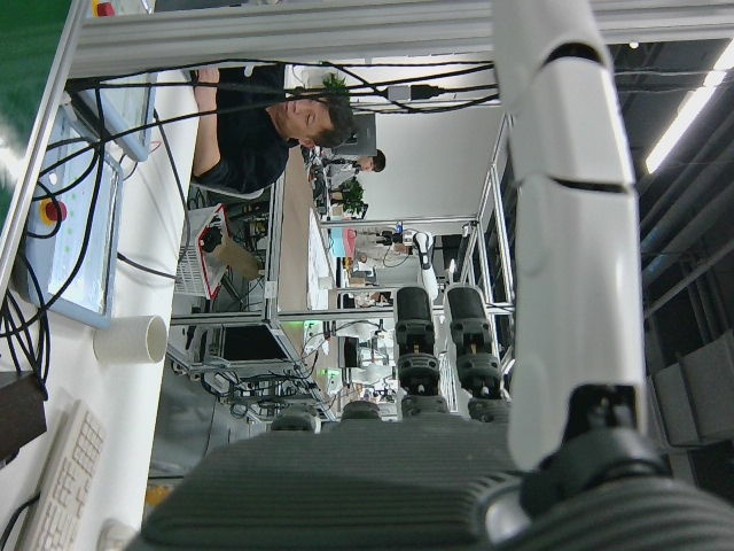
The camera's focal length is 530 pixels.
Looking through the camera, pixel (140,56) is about 567 mm away.
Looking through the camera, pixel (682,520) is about 69 mm away.
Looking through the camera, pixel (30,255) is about 668 mm away.
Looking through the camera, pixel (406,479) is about 90 mm away.
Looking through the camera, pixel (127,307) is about 1016 mm away.
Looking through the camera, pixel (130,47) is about 566 mm away.
